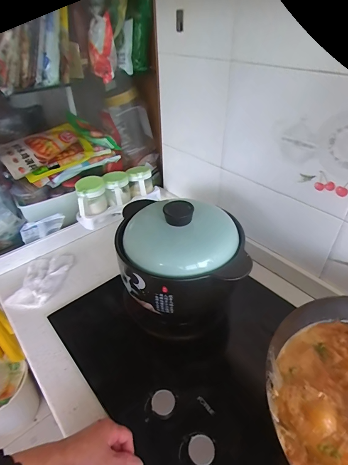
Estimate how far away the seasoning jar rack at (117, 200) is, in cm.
87.7
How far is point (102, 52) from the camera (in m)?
0.69
